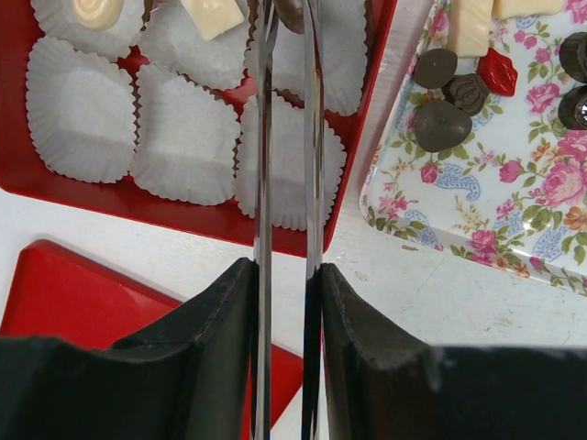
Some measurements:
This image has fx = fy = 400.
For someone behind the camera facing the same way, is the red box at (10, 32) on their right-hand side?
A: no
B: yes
A
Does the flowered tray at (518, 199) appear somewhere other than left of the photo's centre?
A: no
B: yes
B
